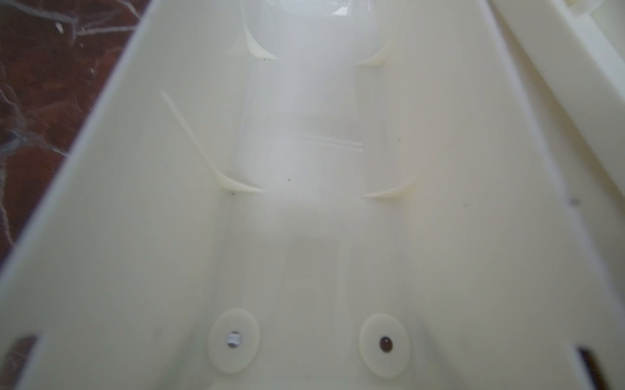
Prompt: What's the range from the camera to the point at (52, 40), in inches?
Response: 6.7 inches or so.

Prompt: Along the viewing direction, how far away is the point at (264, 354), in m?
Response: It's 0.133 metres away.

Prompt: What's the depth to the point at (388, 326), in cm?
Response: The point at (388, 326) sits about 14.1 centimetres away.

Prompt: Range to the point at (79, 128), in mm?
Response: Maybe 158 millimetres.

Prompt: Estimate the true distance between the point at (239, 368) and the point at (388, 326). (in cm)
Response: roughly 10.9 centimetres

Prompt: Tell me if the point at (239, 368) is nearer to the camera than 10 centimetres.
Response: yes

